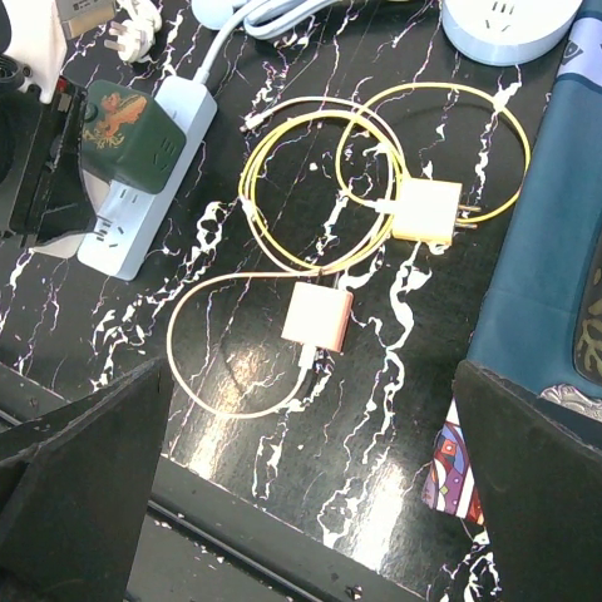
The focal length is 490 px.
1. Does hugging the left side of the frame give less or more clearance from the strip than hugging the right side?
Less.
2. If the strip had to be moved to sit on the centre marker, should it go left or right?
Right.
